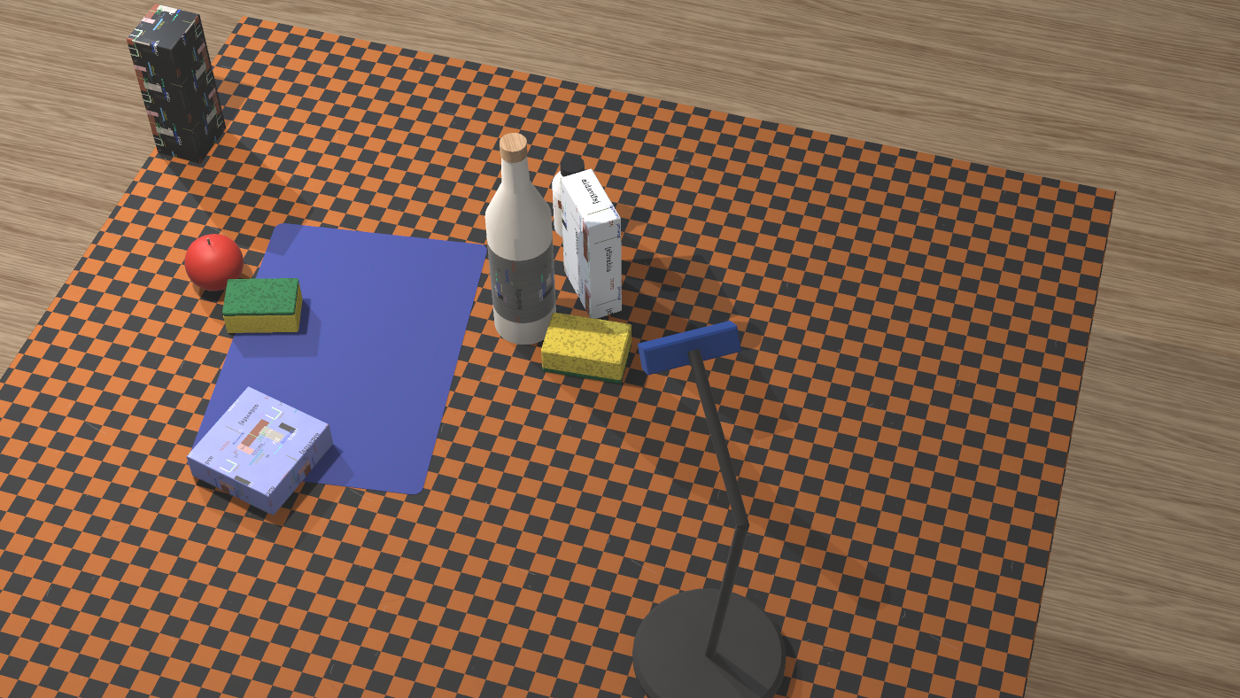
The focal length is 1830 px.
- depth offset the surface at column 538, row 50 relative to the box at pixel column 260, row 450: 1.68 m
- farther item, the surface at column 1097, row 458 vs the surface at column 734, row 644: The surface at column 1097, row 458
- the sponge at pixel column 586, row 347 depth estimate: 2.16 m
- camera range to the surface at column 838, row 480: 2.09 m
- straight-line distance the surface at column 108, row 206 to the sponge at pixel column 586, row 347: 1.63 m
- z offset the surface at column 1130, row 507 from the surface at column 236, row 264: 0.77 m
